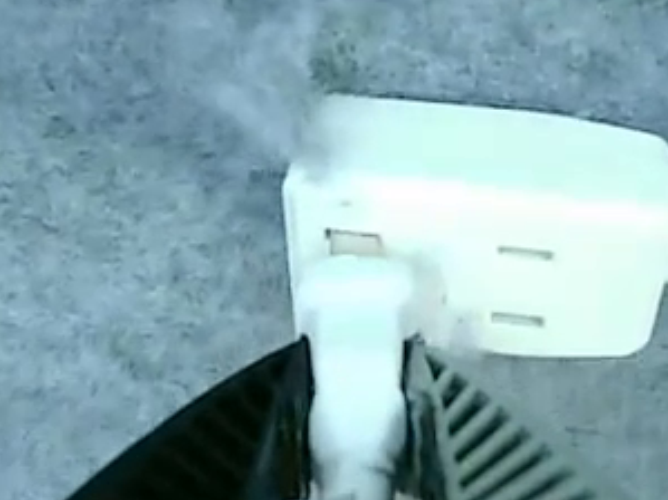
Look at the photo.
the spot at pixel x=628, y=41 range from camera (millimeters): 140
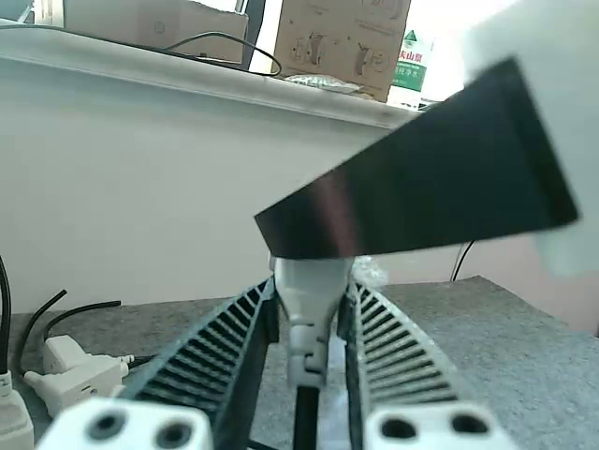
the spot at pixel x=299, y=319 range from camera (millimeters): 118
